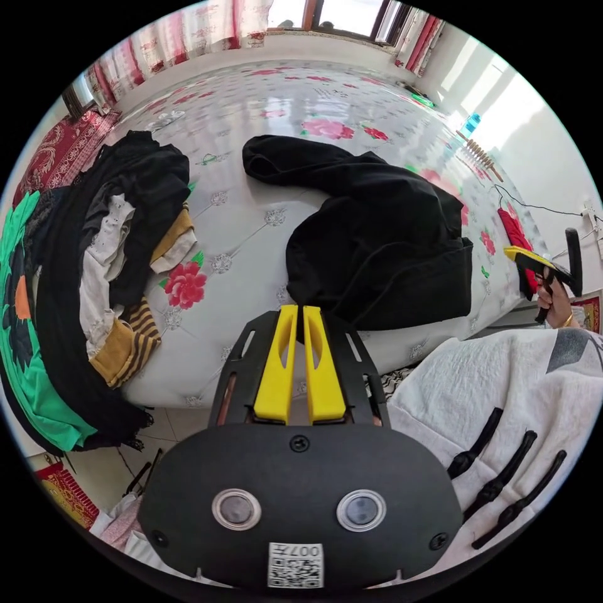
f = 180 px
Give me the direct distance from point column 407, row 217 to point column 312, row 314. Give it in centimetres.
21 cm.

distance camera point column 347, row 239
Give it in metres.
0.24 m.

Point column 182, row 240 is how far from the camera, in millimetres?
223 mm.

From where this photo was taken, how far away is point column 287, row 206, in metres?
0.25 m.

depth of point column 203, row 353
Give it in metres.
0.21 m.

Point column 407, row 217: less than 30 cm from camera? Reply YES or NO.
YES.

